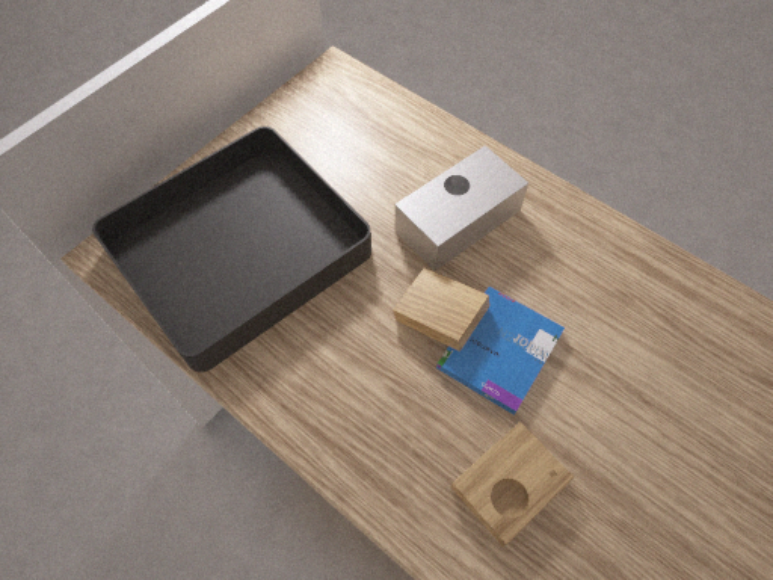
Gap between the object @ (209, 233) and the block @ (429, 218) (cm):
4 cm
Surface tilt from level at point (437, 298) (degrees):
11°
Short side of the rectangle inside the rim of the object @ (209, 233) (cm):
24 cm
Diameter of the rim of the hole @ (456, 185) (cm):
3 cm
